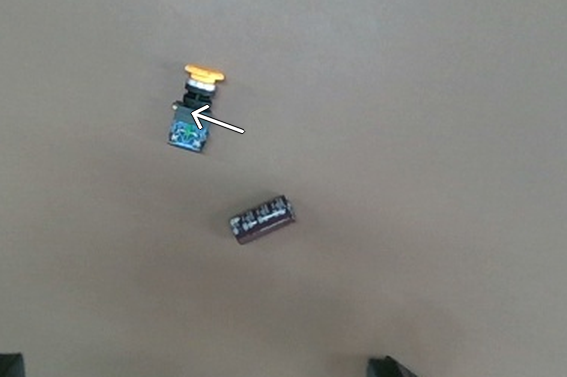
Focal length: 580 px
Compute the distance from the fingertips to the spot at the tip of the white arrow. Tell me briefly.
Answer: 41.2 centimeters in a straight line.
